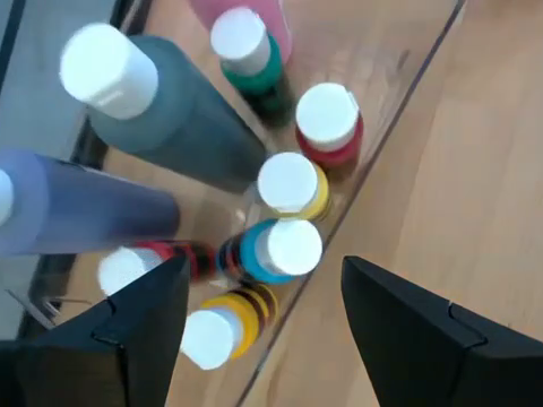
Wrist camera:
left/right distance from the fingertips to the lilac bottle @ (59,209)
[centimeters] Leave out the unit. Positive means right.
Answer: -8.8
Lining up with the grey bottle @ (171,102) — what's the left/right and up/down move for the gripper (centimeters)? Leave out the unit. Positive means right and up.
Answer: [-3.3, 4.5]
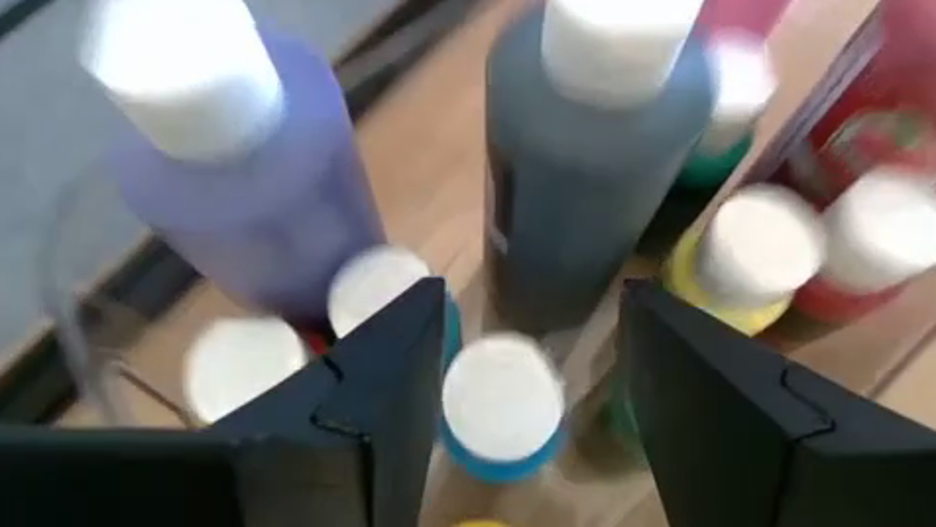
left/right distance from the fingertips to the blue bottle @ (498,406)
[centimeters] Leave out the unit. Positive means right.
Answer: -0.4
